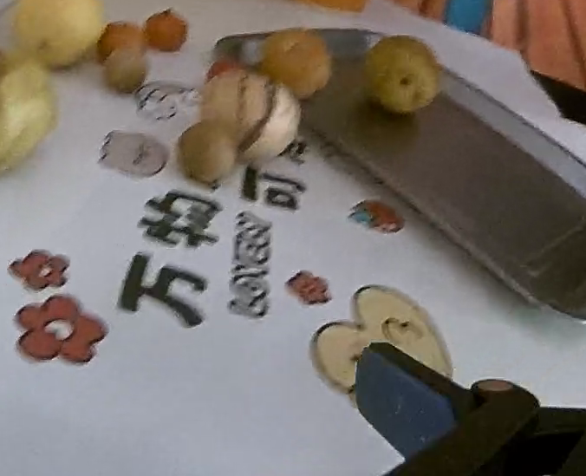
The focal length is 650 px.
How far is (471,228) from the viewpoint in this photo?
1.136 feet

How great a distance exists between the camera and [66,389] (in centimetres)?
18.9

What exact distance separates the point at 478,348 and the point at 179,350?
0.436ft

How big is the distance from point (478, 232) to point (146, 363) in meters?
0.21

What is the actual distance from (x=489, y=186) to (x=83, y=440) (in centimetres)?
30.3

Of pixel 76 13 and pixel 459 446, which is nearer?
pixel 459 446

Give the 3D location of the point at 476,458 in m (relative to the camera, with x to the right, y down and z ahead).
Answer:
(0.026, 0.030, 0.083)

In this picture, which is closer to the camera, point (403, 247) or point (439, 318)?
point (439, 318)

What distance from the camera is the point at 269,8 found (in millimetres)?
554

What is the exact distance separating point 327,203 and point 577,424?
0.24 metres

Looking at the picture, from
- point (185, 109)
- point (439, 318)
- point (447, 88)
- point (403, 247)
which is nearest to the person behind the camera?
point (439, 318)

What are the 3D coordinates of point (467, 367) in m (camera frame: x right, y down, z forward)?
(0.075, 0.054, 0.260)

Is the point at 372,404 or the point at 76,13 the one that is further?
the point at 76,13

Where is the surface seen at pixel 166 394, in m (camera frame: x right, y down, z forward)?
(-0.040, 0.051, 0.201)

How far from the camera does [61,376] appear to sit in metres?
0.19

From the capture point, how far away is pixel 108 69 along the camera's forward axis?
1.119 ft

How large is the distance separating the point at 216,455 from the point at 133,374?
39 mm

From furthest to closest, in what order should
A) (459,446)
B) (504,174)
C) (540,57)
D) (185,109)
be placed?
(540,57), (504,174), (185,109), (459,446)

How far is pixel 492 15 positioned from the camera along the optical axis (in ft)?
3.10

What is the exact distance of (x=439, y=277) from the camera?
0.30 metres

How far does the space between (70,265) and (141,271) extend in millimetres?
28

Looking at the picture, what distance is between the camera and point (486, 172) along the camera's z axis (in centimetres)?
41.3

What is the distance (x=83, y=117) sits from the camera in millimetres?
319
